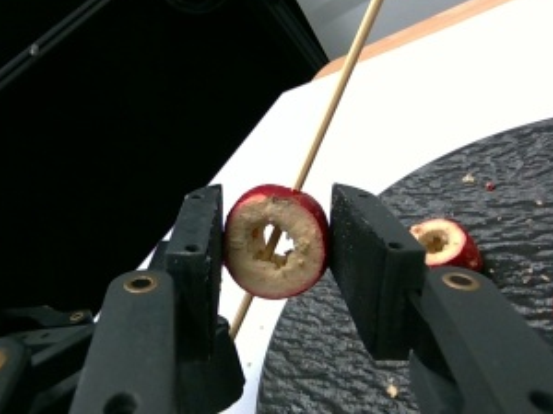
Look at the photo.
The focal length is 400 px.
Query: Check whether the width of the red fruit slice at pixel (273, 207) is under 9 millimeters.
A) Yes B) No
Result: B
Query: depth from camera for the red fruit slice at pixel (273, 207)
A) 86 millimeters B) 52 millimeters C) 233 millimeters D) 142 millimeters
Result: A
